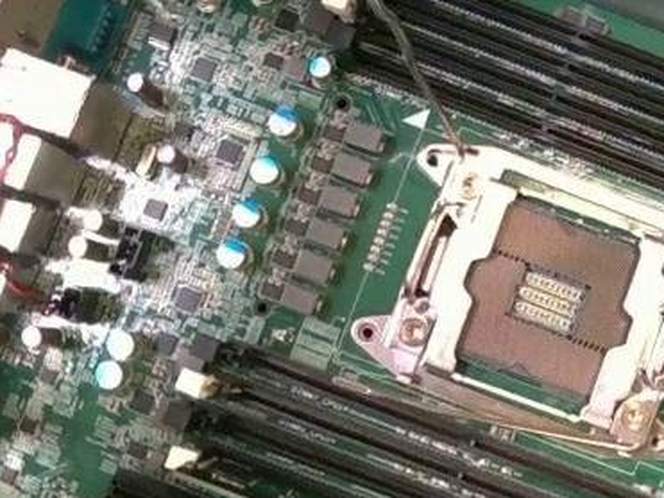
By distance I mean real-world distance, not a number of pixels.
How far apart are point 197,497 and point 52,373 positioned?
0.188 feet

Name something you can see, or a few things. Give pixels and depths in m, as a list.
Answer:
- CPU socket (544, 296): 0.206 m

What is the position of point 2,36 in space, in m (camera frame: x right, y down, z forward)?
(-0.086, -0.055, 0.201)

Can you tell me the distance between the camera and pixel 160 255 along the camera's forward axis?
222 mm

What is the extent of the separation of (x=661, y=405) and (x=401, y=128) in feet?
0.38

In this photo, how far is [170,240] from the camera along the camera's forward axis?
22.2cm

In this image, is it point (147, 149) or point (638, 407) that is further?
point (147, 149)

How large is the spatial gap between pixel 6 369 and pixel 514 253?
0.16m

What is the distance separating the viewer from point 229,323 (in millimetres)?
217

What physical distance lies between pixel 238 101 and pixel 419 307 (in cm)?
8.4

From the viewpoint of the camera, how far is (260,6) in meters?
0.23

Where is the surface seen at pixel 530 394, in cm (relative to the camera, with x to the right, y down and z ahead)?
(5.9, 4.3, 20.3)

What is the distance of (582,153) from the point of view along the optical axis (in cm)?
20.6

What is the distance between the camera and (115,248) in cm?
22.3

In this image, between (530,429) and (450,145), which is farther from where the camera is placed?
(450,145)

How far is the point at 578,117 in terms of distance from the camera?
20.6 centimetres

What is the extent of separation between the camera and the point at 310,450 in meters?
0.20
